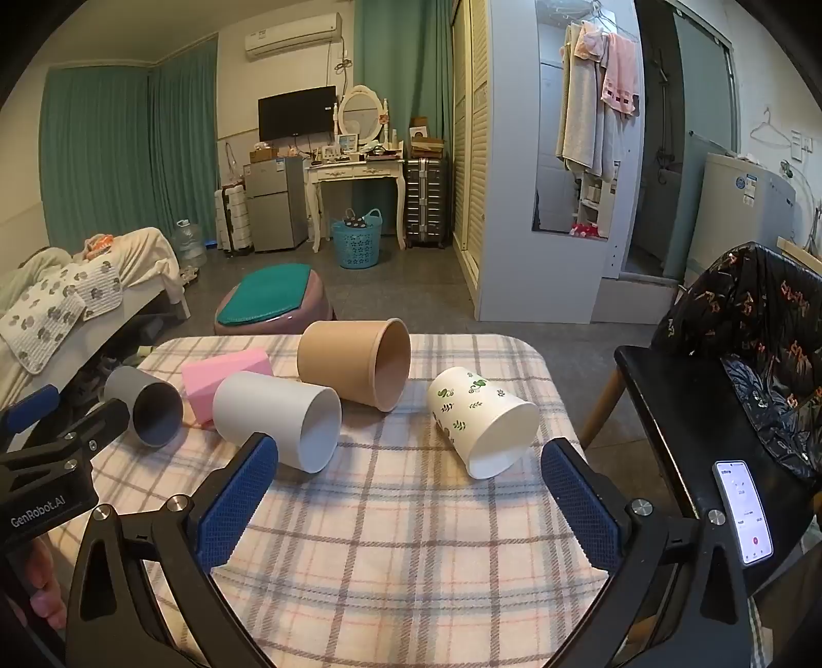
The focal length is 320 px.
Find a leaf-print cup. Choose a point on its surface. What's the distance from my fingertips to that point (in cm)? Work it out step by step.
Where the fingertips would meet: at (413, 433), depth ≈ 12.9 cm
Leaf-print cup: at (489, 425), depth ≈ 20.4 cm
Ahead = object depth - fingertip depth = 20.4 - 12.9 = 7.5 cm
Right of the fingertips ≈ 5.2 cm
Down from the fingertips ≈ 1.7 cm
Distance = √(ahead² + right² + down²) = √(7.5² + 5.2² + 1.7²) = 9.3 cm
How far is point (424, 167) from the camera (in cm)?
202.5
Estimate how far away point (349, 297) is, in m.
1.690
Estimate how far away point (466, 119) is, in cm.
158.2
